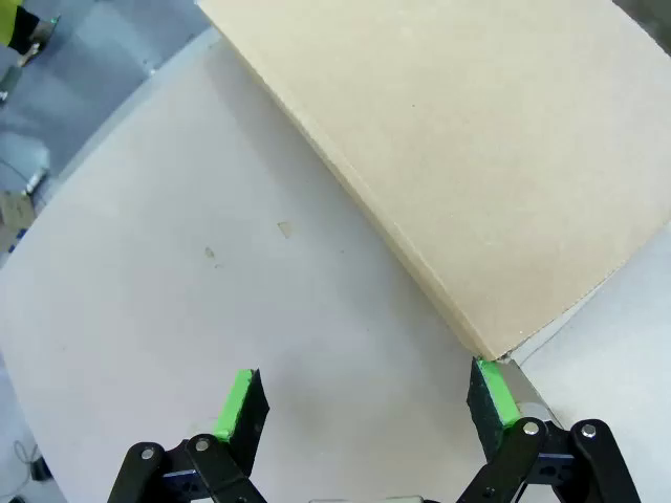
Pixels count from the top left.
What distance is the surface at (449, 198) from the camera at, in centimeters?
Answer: Roughly 13.2 centimeters.
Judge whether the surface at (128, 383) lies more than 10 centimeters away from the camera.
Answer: Yep.
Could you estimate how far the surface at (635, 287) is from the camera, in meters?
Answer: Roughly 0.227 meters.
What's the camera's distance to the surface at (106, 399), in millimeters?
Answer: Roughly 237 millimeters.
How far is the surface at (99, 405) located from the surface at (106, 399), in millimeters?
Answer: Roughly 9 millimeters.
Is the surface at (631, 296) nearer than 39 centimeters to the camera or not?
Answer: Yep.
